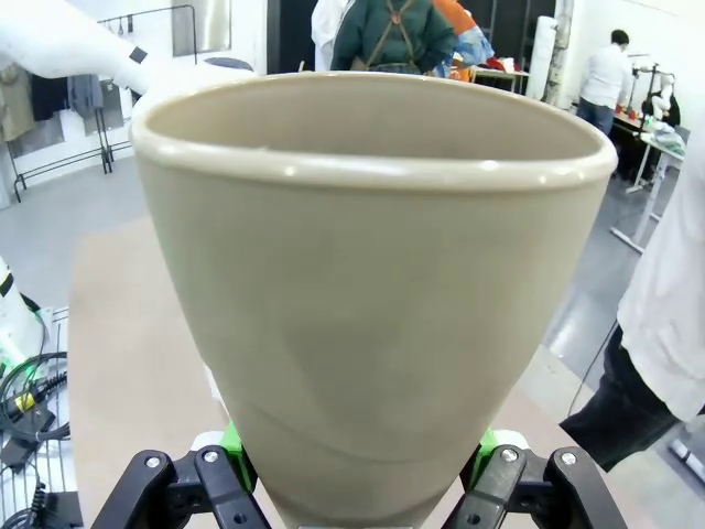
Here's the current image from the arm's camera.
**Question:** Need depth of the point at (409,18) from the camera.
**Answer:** 1.519 m

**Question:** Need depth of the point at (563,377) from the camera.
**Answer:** 1.565 m

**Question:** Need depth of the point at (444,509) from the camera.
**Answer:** 0.386 m

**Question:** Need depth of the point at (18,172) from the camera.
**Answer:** 2.773 m

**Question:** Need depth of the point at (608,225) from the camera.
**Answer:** 2.745 m

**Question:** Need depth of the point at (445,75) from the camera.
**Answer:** 1.959 m

